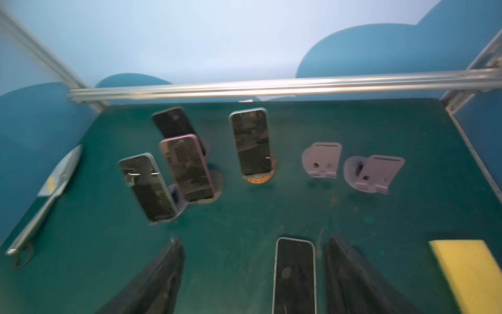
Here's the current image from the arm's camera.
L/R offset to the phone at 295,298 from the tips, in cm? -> Right by 7.7 centimeters.
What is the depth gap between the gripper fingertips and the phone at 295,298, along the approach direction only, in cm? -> 9.9 centimeters.
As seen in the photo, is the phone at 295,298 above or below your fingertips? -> Below.
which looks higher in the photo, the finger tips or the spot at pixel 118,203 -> The spot at pixel 118,203.
